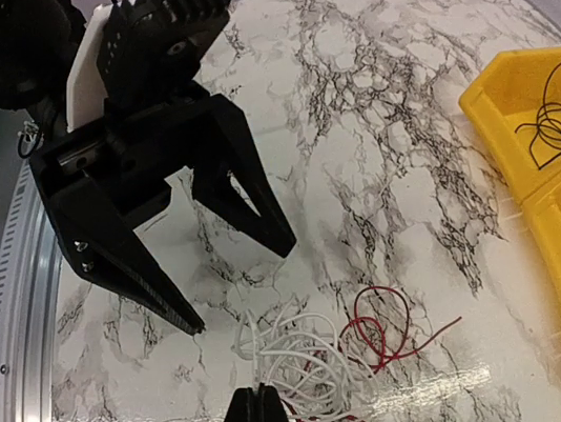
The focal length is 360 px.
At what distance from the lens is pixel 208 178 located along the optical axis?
0.656 ft

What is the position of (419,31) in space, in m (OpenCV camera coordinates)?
(0.187, -0.236, 0.416)

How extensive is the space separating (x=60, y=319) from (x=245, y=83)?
1.107 ft

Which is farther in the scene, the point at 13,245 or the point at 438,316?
the point at 13,245

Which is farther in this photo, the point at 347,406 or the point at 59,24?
the point at 347,406

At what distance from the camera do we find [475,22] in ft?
1.348

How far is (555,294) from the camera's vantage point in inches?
9.05

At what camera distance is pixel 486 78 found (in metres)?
0.279

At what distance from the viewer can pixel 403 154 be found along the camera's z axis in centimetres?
32.4

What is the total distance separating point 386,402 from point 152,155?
8.58 inches

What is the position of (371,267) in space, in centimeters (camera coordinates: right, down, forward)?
(7.2, 4.4, 27.6)

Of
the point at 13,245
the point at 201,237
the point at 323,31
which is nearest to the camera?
the point at 201,237

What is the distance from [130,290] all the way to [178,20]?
0.387 feet

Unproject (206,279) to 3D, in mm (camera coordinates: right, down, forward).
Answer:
(-62, 58, 299)

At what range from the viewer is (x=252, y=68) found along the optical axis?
0.434 meters

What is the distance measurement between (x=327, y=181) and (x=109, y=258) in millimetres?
227

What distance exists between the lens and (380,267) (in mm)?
275

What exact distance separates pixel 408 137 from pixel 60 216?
0.305 metres

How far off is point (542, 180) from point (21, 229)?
556 mm

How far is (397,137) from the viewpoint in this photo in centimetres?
33.5

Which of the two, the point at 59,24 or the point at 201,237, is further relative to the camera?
the point at 201,237

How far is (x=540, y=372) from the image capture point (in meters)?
0.205

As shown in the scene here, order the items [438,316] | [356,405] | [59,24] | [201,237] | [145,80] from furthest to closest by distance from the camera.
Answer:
1. [201,237]
2. [438,316]
3. [356,405]
4. [59,24]
5. [145,80]
